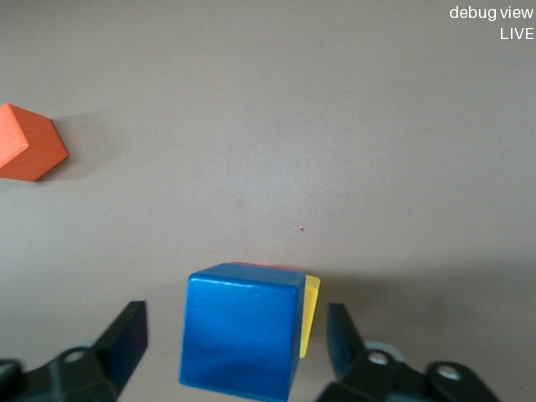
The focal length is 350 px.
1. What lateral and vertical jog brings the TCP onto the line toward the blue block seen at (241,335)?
Right 1 mm / down 4 mm
